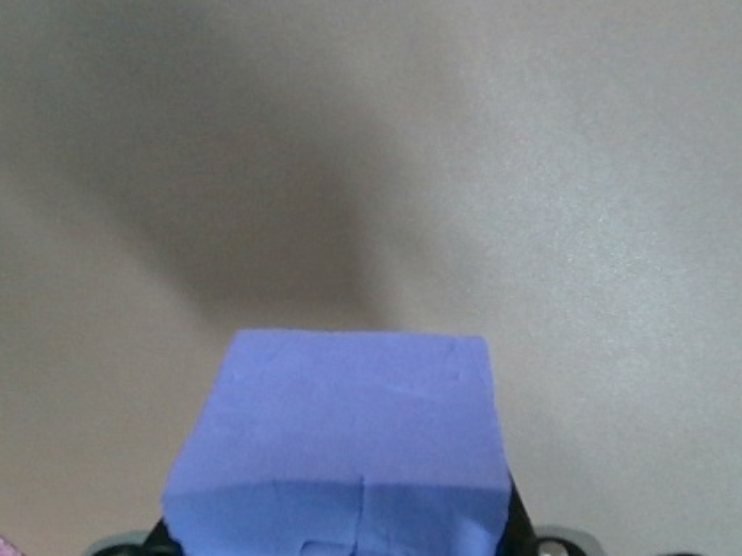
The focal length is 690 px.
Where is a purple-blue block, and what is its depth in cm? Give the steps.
Position in the image: (337, 493)
Edge pixels: (165, 493), (509, 493)
Span in pixels = 509 - 165 = 344 px
Physical span ≈ 5.9 cm
Depth = focal length * physical span / span in pixels = 690 * 5.9 / 344 = 11.8 cm
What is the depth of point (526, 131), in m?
0.251
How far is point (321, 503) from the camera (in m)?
0.117
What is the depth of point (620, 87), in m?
0.247
